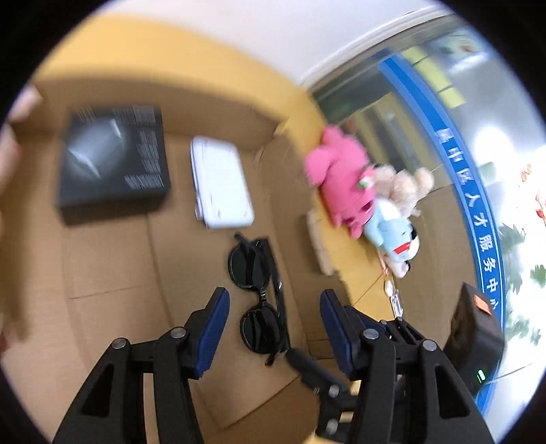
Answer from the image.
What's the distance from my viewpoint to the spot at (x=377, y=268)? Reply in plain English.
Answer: Looks like 22.1 inches.
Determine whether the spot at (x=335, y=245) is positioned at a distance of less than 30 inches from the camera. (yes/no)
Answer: Yes.
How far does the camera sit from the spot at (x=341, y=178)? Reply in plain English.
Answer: Maybe 14.9 inches.
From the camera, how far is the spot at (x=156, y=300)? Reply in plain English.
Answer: The spot at (x=156, y=300) sits about 6.1 inches away.
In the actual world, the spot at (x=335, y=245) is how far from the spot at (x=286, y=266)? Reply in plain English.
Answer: They're about 6.9 inches apart.
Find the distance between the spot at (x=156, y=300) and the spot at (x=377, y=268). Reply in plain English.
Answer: I get 22.8 inches.
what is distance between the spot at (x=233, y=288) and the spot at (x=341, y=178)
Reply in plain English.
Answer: Looks like 11.5 inches.
